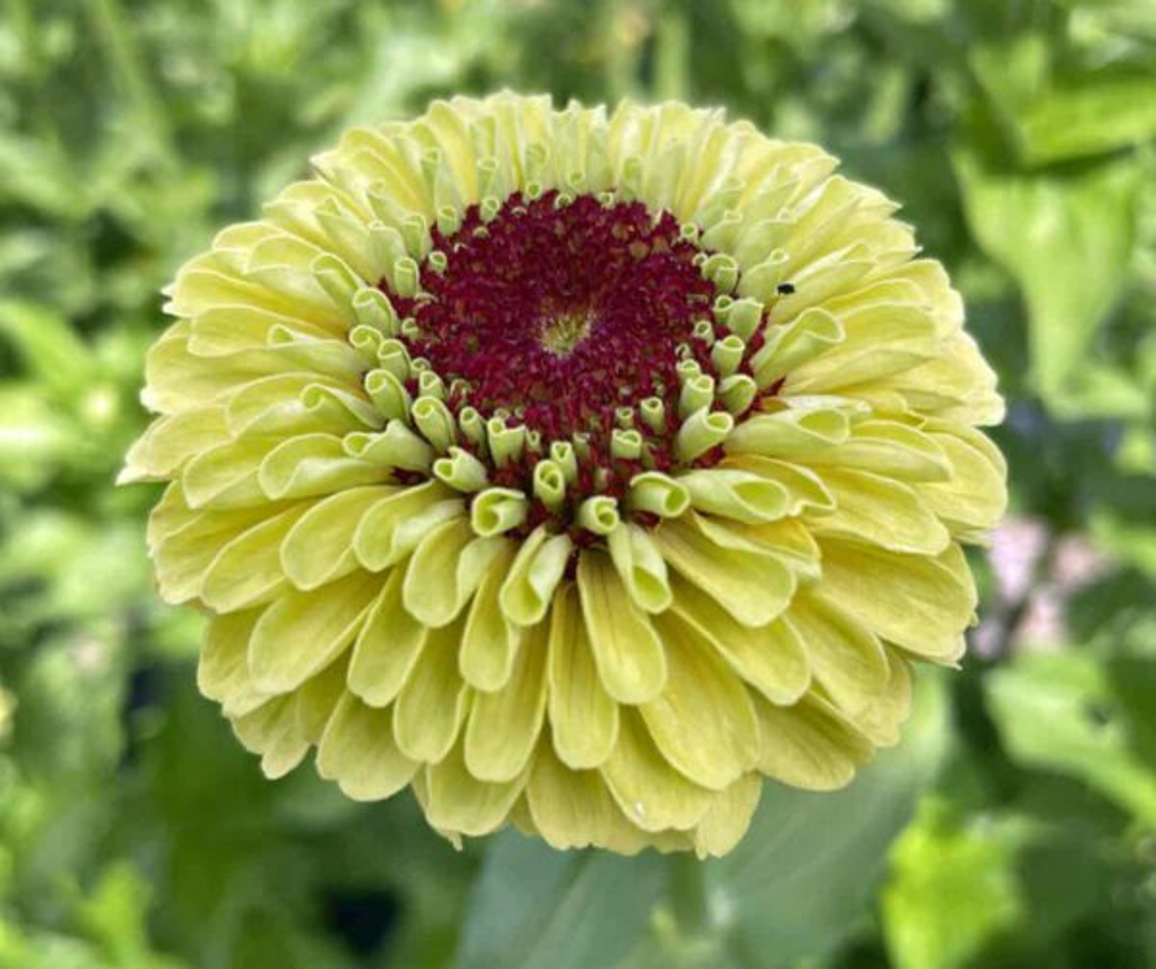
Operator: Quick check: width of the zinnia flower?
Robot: 7cm
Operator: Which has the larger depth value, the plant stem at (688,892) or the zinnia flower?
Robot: The plant stem
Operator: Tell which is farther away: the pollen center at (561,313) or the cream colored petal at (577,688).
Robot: The pollen center
